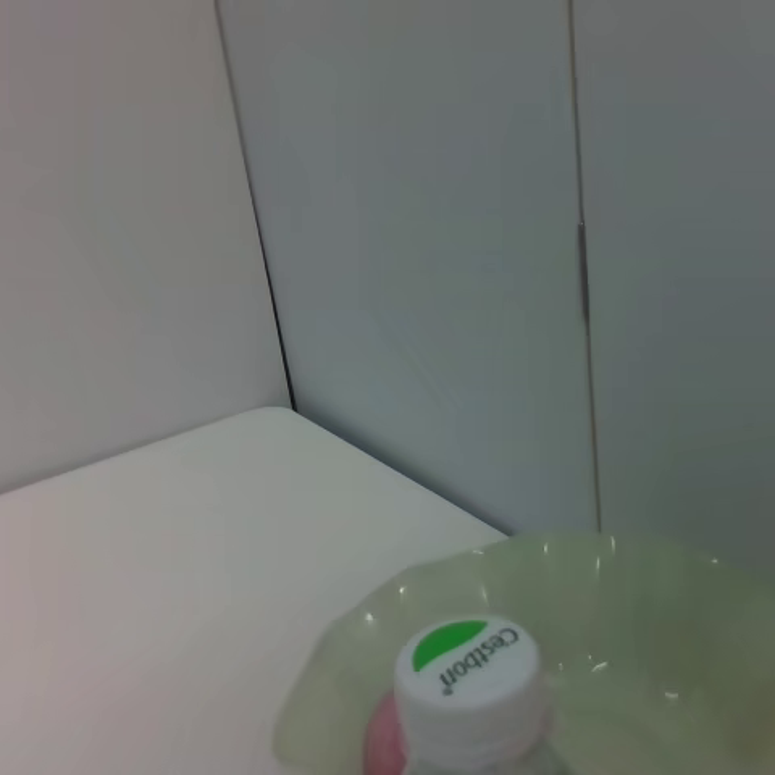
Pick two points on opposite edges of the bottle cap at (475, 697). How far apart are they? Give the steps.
Physical size ≈ 3.2 cm
Opposite edges: (396, 704), (547, 691)
Apparent size = √((547 - 396)² + (704 - 691)²) = 152 px
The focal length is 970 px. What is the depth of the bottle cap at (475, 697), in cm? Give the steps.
Distance = focal length · physical size / apparent size = 970 · 3.2 / 152 = 20.4 cm
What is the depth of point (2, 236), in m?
0.66
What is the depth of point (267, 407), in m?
0.81
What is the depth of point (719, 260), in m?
0.39
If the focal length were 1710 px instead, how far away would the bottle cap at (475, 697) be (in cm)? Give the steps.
Distance = focal length · physical size / apparent size = 1710 · 3.2 / 152 = 36.0 cm
